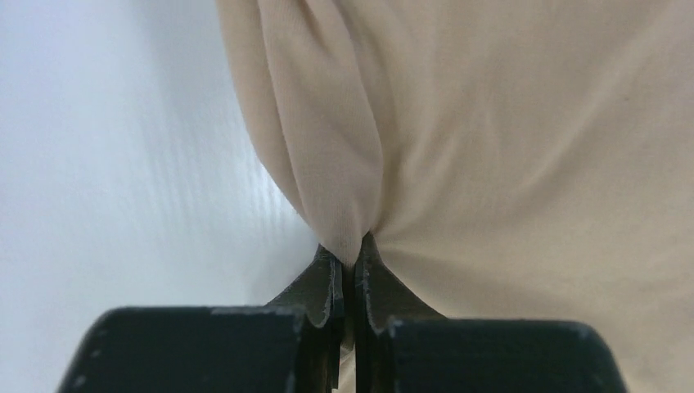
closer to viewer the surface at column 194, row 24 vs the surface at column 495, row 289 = the surface at column 194, row 24
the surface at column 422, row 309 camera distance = 7.7 cm
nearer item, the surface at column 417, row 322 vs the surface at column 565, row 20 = the surface at column 417, row 322
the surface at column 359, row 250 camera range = 12.1 cm
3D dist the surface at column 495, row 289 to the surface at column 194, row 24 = 16.4 cm
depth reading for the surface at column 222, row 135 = 14.2 cm
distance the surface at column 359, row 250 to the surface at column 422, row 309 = 4.7 cm
